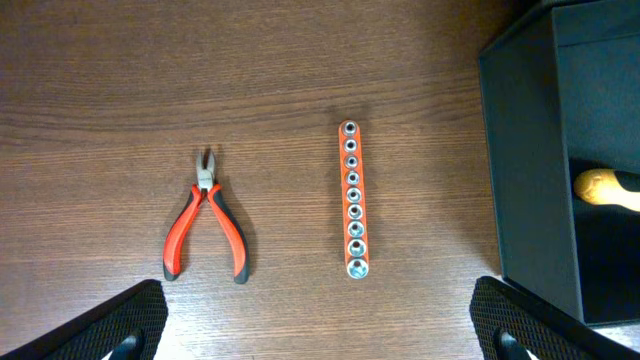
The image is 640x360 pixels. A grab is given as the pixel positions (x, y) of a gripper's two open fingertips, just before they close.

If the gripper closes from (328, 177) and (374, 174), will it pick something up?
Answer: Yes

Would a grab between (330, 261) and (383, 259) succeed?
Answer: No

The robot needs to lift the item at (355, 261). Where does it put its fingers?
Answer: [[329, 200], [377, 197]]

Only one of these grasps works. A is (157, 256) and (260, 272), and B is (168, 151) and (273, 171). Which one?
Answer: A

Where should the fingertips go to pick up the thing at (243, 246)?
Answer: [[159, 238], [258, 239]]

